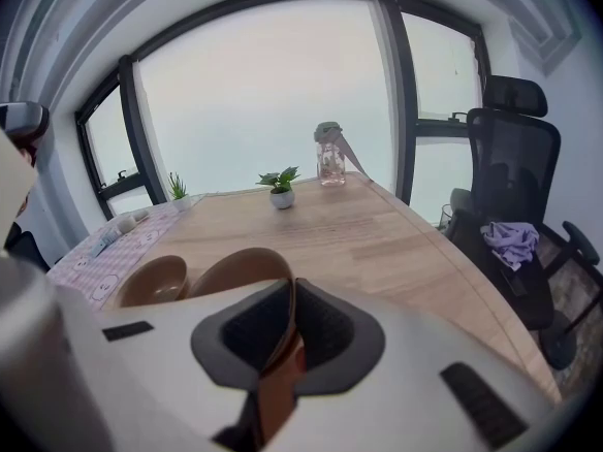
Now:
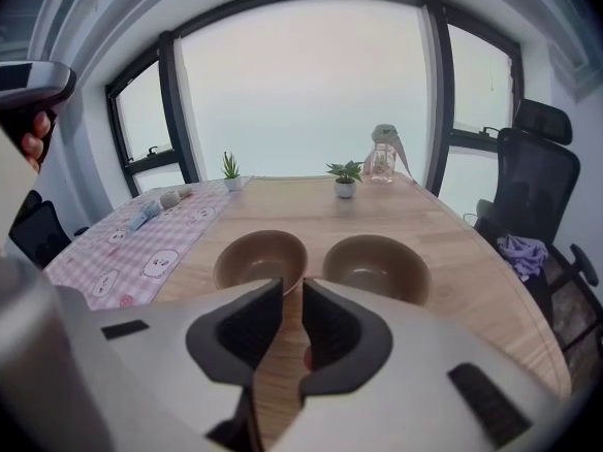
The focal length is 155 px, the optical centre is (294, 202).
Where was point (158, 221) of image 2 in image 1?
[114, 247]
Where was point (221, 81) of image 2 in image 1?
[178, 99]
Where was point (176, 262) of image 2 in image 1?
[114, 286]
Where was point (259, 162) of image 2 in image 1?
[222, 178]
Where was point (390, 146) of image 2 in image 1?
[334, 144]
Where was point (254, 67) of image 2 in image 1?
[207, 83]
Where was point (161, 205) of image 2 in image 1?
[119, 231]
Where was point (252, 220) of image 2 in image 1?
[185, 242]
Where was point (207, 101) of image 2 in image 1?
[166, 121]
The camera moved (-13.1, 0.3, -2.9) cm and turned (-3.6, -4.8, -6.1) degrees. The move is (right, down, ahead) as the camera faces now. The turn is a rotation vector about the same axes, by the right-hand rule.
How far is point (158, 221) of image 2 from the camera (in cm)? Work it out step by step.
In image 1: (114, 247)
Lens distortion: too large to triangulate
Estimated depth ≈ 39.6 cm
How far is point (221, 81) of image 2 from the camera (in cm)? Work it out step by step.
In image 1: (178, 99)
Lens distortion: too large to triangulate
Estimated depth ≈ 76.4 cm
